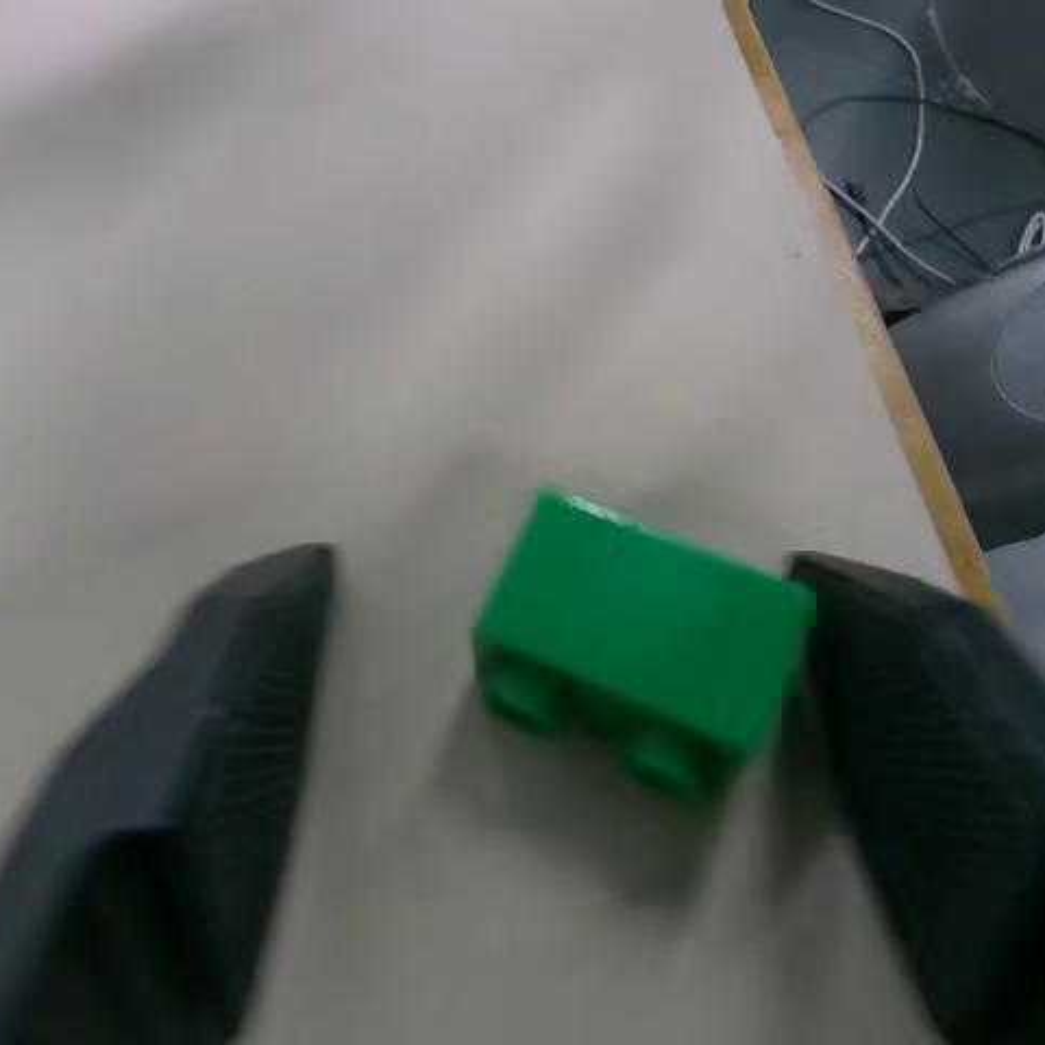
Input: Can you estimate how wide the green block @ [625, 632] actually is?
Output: 2.9 centimetres.
